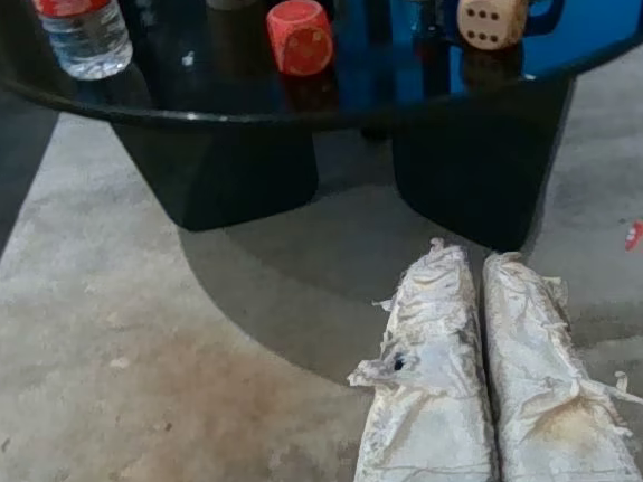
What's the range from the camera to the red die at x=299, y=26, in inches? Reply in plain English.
I'd say 24.1 inches.
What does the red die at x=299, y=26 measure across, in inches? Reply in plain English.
Probably around 2.1 inches.
